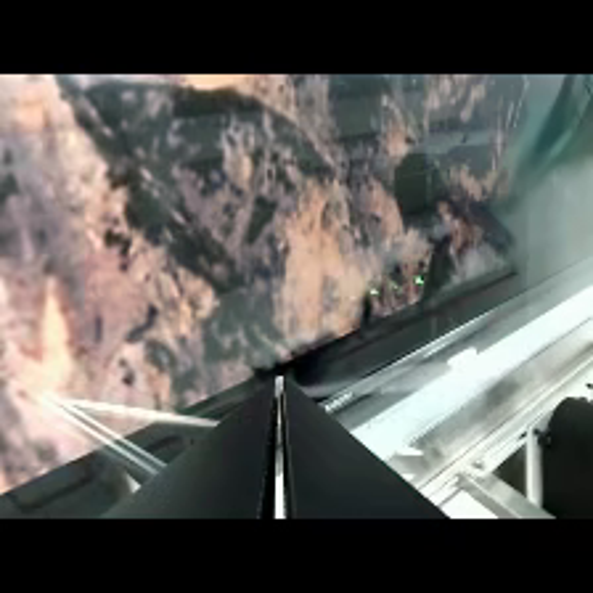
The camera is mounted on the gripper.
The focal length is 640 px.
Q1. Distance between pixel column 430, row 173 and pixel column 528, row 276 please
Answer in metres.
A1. Roughly 0.210m.

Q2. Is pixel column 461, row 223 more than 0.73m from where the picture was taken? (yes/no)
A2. No.

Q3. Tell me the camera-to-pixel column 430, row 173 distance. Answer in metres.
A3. Roughly 0.505m.

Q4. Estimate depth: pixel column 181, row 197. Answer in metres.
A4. Roughly 0.356m.

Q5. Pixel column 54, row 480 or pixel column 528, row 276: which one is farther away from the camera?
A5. Pixel column 528, row 276.

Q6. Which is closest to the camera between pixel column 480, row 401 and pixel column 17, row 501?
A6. Pixel column 17, row 501.

